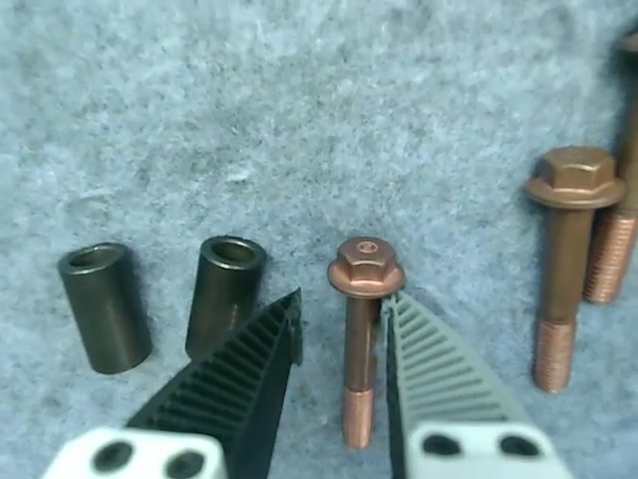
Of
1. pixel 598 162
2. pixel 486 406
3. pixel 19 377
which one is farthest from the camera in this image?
pixel 19 377

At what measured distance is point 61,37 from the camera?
109 mm

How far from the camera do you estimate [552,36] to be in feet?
0.34

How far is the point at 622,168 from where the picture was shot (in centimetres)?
10.9

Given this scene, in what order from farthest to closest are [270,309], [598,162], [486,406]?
1. [270,309]
2. [598,162]
3. [486,406]

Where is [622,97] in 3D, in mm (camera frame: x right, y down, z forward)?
(73, -34, 109)

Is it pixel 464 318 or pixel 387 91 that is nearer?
pixel 387 91

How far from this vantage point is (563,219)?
11.1 centimetres

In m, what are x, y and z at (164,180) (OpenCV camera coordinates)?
(-0.042, -0.016, 0.121)

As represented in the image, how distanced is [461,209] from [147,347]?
0.10 m

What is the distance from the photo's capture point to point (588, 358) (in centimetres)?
13.8

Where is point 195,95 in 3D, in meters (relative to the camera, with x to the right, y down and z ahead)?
(-0.031, -0.036, 0.113)

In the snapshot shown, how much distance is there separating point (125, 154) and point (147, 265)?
0.107 ft

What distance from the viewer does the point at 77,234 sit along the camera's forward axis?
128 millimetres

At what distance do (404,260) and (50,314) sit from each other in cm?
10.9

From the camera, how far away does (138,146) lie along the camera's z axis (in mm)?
118

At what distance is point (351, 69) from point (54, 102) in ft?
0.25

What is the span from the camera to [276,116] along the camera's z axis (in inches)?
4.47

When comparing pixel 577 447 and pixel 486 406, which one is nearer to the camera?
pixel 486 406

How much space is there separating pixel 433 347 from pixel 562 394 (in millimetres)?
74

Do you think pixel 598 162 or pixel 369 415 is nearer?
pixel 598 162

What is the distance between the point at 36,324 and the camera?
5.52 inches
